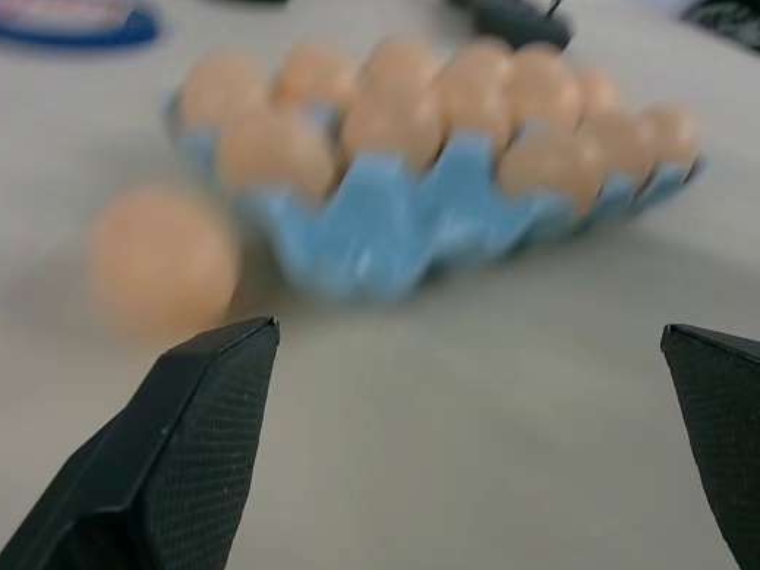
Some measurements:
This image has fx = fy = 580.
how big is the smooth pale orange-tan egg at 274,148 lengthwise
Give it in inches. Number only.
1.6
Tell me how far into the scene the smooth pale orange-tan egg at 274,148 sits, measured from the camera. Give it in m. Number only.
0.196
